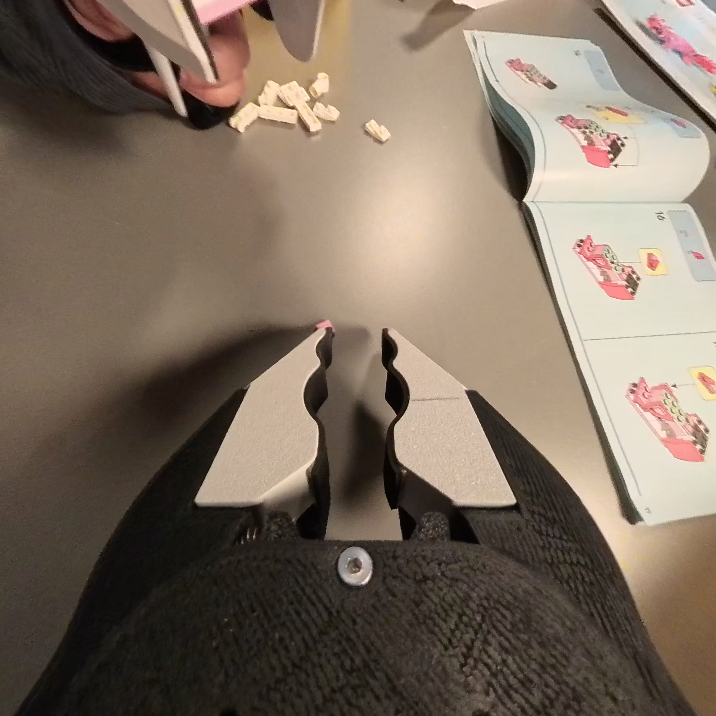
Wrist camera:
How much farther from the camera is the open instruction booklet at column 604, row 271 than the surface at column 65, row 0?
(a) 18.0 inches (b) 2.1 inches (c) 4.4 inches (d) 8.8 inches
b

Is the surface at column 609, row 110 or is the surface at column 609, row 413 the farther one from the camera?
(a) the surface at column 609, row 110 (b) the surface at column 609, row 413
a

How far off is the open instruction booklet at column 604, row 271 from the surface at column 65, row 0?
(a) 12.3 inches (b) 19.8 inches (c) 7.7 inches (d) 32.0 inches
a

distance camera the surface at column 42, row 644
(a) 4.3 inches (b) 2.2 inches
a

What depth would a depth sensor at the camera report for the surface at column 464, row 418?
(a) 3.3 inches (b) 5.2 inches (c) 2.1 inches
a

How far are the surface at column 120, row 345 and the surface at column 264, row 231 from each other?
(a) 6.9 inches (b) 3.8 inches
b

